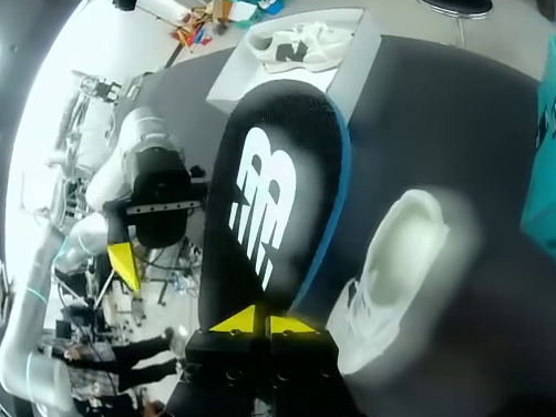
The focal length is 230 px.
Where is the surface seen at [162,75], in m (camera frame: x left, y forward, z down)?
(0.817, 1.345, -0.973)

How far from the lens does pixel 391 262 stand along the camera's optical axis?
0.27 meters

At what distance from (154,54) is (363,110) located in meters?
4.75

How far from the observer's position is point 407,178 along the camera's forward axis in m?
0.33

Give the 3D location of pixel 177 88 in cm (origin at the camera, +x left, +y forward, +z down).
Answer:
(51.3, 102.9, -63.8)

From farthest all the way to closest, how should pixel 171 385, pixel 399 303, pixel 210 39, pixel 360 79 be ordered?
pixel 210 39
pixel 171 385
pixel 360 79
pixel 399 303

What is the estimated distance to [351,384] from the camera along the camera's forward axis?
11.92 inches

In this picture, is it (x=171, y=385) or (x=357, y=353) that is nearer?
(x=357, y=353)

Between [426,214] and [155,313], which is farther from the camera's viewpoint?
[155,313]

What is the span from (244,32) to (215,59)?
2144 mm

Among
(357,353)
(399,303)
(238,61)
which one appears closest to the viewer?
(399,303)

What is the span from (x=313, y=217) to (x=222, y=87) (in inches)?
24.38

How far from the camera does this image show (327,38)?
1.324ft

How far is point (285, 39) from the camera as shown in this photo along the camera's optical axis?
0.45 meters

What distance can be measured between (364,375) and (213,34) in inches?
160.95

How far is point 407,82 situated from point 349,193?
0.25m

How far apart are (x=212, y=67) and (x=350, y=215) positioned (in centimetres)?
86.1

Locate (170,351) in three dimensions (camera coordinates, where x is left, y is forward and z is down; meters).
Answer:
(1.098, 1.889, 1.453)

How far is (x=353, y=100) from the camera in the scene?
0.40m

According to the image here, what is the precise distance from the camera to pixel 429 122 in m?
0.32

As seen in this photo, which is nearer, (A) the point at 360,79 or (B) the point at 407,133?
(B) the point at 407,133

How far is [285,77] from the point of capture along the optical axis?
548mm

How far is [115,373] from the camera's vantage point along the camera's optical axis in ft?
3.87
